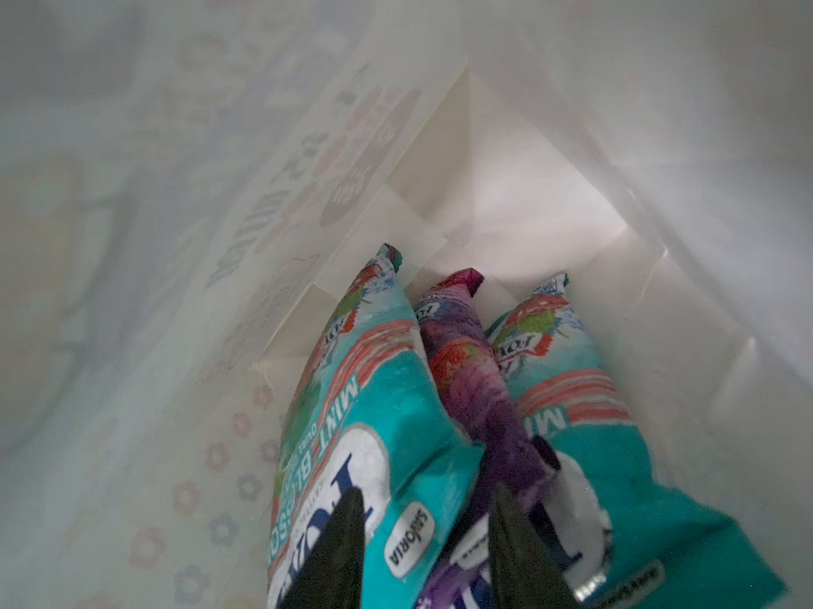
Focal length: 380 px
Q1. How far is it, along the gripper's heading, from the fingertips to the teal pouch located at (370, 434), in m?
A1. ~0.029 m

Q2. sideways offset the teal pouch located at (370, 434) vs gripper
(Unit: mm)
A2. 14 mm to the left

